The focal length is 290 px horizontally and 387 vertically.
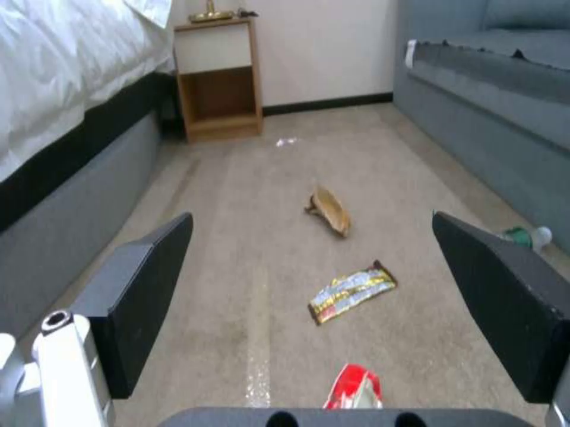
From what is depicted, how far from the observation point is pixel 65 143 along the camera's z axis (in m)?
0.760

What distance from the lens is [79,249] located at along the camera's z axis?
798 millimetres

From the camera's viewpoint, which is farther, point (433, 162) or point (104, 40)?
point (433, 162)

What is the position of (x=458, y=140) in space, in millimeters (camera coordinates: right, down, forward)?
(652, -215, 1099)

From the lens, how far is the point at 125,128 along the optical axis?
3.615 ft

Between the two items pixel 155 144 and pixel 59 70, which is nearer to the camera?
pixel 59 70

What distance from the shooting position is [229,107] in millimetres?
1770

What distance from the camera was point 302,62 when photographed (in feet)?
5.787

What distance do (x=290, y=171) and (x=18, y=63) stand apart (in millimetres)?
835

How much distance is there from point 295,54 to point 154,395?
1.592 m

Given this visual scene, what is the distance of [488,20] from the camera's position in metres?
1.452

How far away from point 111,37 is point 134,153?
1.019ft

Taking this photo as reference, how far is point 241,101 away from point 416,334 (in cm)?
148.0

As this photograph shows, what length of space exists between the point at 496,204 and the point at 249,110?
1.258 meters

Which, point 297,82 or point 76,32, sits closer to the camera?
point 76,32

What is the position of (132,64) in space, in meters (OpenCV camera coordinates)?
(-0.558, -0.414, 1.052)

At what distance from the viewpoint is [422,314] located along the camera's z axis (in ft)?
1.961

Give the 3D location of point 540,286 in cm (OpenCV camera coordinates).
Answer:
(7.0, 1.4, 8.0)

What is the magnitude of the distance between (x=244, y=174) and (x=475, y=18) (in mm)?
1365

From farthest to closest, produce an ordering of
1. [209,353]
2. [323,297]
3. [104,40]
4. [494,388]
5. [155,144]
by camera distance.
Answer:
[155,144] → [104,40] → [323,297] → [209,353] → [494,388]

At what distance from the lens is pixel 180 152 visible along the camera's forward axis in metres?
1.496

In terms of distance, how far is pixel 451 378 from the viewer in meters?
0.492

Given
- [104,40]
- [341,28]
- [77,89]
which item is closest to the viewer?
[77,89]
